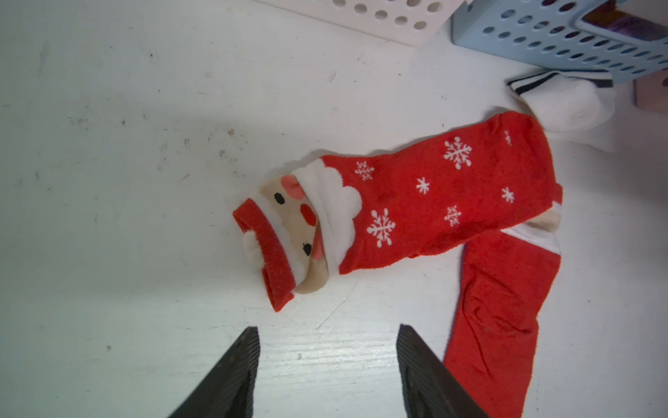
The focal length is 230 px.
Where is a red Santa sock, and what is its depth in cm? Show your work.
Pixel: (511, 258)
Edges: (458, 302), (536, 317)
Apparent size = sqrt((536 - 458)^2 + (317 - 302)^2) = 79 px
Real size: about 6.7 cm
Depth = focal length * real size / apparent size = 230 * 6.7 / 79 = 19.5 cm
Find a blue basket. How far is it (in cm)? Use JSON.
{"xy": [537, 32], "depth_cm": 17.3}
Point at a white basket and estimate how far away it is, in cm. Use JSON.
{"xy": [402, 21], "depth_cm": 16.5}
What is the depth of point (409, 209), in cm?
17.0
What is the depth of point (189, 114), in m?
0.151
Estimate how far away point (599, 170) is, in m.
0.228
